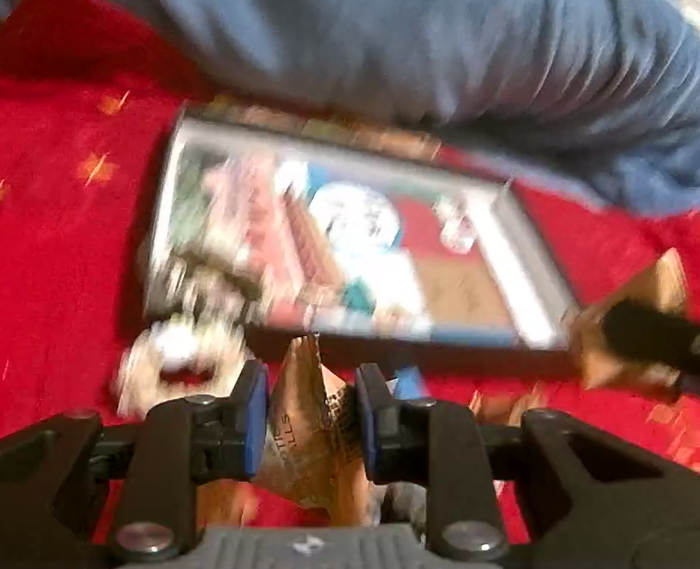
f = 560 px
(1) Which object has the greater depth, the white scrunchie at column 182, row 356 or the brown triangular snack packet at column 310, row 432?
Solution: white scrunchie
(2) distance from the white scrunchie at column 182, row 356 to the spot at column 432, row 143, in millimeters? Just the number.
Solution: 420
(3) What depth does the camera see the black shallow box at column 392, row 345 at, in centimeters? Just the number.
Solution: 31.7
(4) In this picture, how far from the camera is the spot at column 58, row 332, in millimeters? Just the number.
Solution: 270
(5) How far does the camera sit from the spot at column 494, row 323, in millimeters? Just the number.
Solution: 405
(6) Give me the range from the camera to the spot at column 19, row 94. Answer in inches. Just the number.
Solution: 15.7
